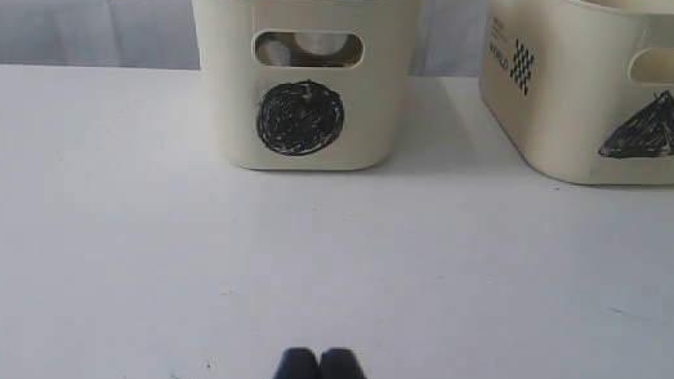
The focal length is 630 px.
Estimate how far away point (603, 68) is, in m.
0.446
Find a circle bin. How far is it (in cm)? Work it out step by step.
Location: (281, 115)
Opposite edges: (200, 57), (411, 57)
Apparent size = 411 - 200 = 211 px
Actual size ≈ 15.7 cm
Distance = focal length * actual size / apparent size = 630 * 15.7 / 211 = 46.9 cm
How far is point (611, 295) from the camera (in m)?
0.406
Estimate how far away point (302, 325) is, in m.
0.369
